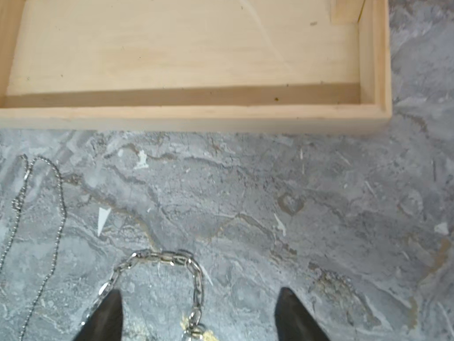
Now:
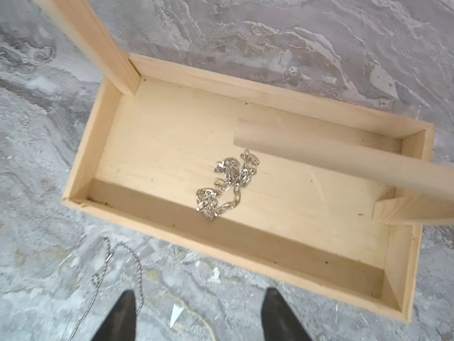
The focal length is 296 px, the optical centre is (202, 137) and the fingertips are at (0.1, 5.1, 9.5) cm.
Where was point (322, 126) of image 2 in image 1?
out of view
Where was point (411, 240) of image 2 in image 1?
[373, 5]
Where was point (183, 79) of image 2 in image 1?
out of view
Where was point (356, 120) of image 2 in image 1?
out of view
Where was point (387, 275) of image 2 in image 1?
[362, 83]
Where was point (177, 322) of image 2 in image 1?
[105, 228]
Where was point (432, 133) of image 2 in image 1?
out of view
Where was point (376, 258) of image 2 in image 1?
[346, 71]
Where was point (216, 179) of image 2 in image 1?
[129, 48]
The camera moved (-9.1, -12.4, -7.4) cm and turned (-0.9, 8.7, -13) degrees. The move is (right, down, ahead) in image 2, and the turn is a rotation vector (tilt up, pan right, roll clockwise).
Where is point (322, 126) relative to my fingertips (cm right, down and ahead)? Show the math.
Same point in image 1: out of view, so can't triangulate
Depth by eye: about 29.9 cm
Right of the camera = (x - centre x) * depth / focal length = (322 - 202) * 29.9 / 296 = 12.1 cm
Down from the camera = (y - centre y) * depth / focal length = (126 - 137) * 29.9 / 296 = -1.1 cm
Offset = (right, down, depth) - fingertips = (12.1, -1.1, 29.9) - (0.1, 5.1, 9.5) = (12.0, -6.2, 20.4) cm
If I closed now, would that point be between the fingertips? no
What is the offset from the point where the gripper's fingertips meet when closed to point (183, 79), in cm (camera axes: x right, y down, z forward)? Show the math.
Same point in image 1: out of view, so can't triangulate
Depth by eye: about 31.4 cm
Right of the camera: about -2.0 cm
Down from the camera: about -5.8 cm
Offset = (right, down, depth) - fingertips = (-2.0, -5.8, 31.4) - (0.1, 5.1, 9.5) = (-2.1, -10.9, 21.9) cm
If I closed now, would that point be between the fingertips? no
